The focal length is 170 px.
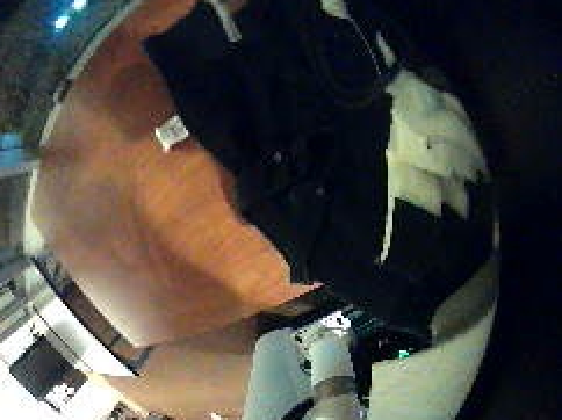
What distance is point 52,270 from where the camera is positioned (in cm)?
53.6

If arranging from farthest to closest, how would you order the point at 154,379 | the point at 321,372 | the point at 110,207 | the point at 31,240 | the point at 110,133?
the point at 154,379 → the point at 31,240 → the point at 321,372 → the point at 110,207 → the point at 110,133

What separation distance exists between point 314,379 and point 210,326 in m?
0.257

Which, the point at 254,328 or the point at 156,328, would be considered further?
the point at 254,328

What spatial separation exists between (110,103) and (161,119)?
0.118 m

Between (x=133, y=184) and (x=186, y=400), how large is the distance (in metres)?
3.741

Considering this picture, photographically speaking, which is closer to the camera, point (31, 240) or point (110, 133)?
point (110, 133)

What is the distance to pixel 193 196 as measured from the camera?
239 millimetres

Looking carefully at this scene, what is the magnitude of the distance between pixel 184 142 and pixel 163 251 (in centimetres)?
18.9

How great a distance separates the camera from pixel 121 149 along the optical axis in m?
0.205

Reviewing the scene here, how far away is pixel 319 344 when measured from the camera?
354 millimetres

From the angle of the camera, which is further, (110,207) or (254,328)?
(254,328)

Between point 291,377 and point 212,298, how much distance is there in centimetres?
90.3

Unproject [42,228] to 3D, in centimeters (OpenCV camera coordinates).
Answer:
(-65.5, -0.2, 17.7)

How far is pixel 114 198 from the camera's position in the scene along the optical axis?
216mm

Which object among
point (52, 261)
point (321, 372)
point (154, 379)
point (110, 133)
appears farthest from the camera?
point (154, 379)

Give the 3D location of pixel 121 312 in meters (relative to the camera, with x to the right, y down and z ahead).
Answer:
(-0.390, 0.263, 0.263)

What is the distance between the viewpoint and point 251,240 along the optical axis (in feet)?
0.865

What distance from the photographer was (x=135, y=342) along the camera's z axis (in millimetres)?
291

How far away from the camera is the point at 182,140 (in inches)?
8.73

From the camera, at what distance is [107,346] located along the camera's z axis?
1.061 ft

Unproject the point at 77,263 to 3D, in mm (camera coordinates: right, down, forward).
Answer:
(-504, 113, 218)

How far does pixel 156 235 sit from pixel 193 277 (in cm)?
10.3
